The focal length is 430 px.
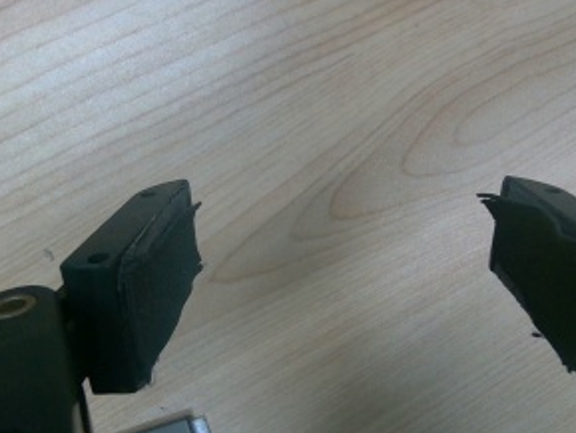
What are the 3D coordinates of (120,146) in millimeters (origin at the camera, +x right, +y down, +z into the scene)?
(-57, -24, 153)

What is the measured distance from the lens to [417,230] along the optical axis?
0.155 m

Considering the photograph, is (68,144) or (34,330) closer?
(34,330)

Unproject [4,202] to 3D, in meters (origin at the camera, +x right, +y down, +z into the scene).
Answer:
(-0.096, -0.005, 0.153)

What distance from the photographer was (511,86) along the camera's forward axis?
0.510ft

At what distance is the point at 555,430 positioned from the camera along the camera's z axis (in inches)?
6.19

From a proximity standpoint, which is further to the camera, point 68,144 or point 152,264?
point 68,144

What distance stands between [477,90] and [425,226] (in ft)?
0.176

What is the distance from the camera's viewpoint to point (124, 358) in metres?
0.078

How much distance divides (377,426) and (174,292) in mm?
103

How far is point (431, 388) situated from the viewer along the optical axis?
0.512 feet

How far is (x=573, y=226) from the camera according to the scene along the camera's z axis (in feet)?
0.250

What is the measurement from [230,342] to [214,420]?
2.8cm

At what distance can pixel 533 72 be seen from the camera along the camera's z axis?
156 mm

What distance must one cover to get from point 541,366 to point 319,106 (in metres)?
0.128

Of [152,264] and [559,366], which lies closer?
[152,264]

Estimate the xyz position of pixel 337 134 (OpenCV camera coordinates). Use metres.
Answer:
(0.018, -0.029, 0.154)

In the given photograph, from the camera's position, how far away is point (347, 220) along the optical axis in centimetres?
15.5

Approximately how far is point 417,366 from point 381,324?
0.069ft

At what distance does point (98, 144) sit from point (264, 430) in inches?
4.56

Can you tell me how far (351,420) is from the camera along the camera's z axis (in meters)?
0.156
